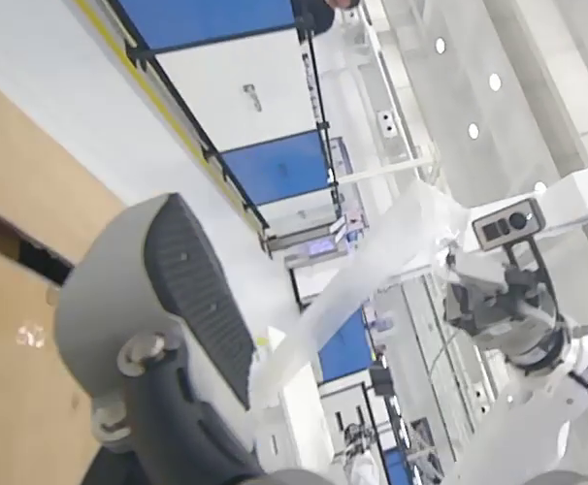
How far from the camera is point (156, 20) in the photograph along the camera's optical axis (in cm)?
288.5

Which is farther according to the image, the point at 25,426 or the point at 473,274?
the point at 473,274

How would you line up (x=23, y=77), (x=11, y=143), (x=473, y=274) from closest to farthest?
(x=11, y=143), (x=473, y=274), (x=23, y=77)

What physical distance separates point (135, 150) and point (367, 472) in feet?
6.74

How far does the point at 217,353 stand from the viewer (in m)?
0.10

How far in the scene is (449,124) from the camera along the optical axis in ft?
21.57

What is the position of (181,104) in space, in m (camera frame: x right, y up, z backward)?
(-0.790, 0.997, -3.567)

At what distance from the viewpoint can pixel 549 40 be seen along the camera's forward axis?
4.83 metres

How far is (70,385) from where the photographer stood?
10.69 inches

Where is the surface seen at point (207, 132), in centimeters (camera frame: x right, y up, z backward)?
(-67.1, 87.5, -390.0)

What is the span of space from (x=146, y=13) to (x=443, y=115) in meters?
4.88

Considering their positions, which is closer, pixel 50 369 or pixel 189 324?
pixel 189 324

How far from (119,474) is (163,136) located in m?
3.39

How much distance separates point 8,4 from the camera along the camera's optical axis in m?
1.93

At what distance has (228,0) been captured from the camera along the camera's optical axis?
2.79 meters

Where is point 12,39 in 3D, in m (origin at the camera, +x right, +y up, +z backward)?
(-1.024, 0.749, -1.923)

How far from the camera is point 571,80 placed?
4762 millimetres

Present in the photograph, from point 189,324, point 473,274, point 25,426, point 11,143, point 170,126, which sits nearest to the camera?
point 189,324

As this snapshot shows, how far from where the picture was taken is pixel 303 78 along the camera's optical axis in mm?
3421

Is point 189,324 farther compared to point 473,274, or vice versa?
point 473,274

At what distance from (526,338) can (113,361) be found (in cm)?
34.9

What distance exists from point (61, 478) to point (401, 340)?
7448 mm

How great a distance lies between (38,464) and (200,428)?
203 mm
